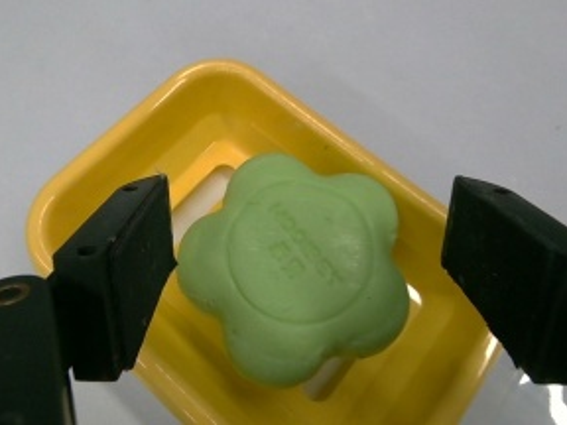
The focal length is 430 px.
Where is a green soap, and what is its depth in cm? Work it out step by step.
Pixel: (294, 282)
Opposite edges: (237, 170), (365, 357)
Size in the image = sqrt((365 - 237)^2 + (357 - 170)^2) = 227 px
Real size ≈ 6.1 cm
Distance = focal length * real size / size in the image = 430 * 6.1 / 227 = 11.6 cm
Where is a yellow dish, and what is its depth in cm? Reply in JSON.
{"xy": [95, 183], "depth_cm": 13.5}
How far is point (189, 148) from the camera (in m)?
0.16
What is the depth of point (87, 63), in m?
0.19
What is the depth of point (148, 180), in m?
0.09
